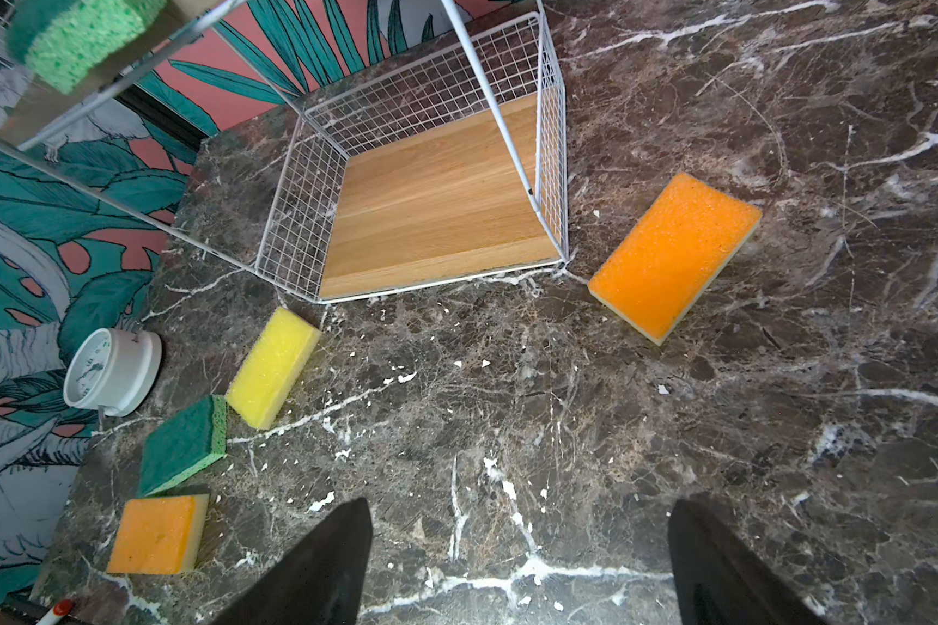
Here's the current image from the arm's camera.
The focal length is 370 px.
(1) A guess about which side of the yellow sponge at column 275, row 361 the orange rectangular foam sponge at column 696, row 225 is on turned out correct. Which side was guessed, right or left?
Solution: Right
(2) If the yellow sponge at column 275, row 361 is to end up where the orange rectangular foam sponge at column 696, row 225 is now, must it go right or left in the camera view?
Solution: Right
